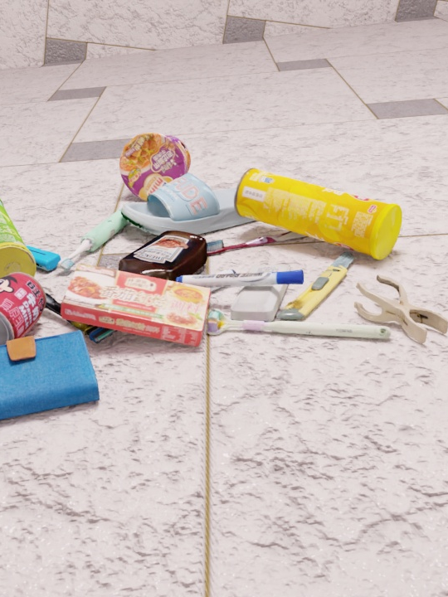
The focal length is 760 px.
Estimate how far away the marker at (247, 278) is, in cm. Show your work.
Edges: (177, 281), (303, 276)
Real size parallel to the image plane ≈ 14.3 cm
Apparent size = √((303 − 177)² + (281 − 276)²) = 126 px
Depth = focal length × real size ÷ apparent size = 760 × 14.3 ÷ 126 = 86.3 cm
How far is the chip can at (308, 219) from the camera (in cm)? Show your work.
Edges: (236, 192), (399, 234)
Real size parallel to the image plane ≈ 22.0 cm
Apparent size = √((399 − 236)² + (234 − 192)²) = 168 px
Depth = focal length × real size ÷ apparent size = 760 × 22.0 ÷ 168 = 99.5 cm
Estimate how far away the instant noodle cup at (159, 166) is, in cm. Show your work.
Edges: (122, 180), (181, 141)
Real size parallel to the image plane ≈ 11.8 cm
Apparent size = √((181 − 122)² + (180 − 141)²) = 71 px
Depth = focal length × real size ÷ apparent size = 760 × 11.8 ÷ 71 = 126.3 cm
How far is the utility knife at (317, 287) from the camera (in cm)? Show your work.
Edges: (279, 319), (352, 254)
Real size parallel to the image plane ≈ 11.6 cm
Apparent size = √((352 − 279)² + (319 − 254)²) = 98 px
Depth = focal length × real size ÷ apparent size = 760 × 11.6 ÷ 98 = 90.0 cm
